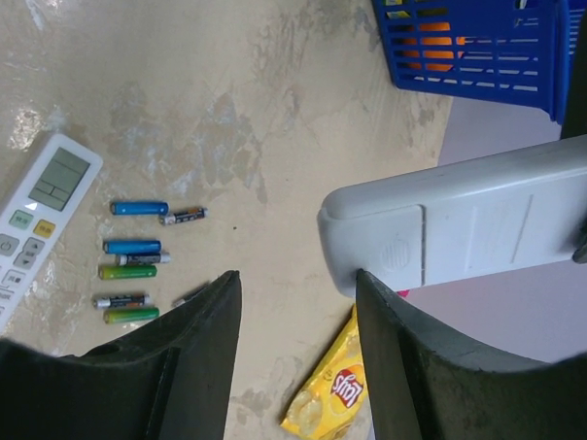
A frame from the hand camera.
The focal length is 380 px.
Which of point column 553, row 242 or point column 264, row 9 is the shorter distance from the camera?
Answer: point column 553, row 242
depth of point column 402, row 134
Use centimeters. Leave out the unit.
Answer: 55.5
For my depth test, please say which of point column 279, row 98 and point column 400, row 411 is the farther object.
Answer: point column 279, row 98
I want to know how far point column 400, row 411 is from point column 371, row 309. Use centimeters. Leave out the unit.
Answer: 3.5
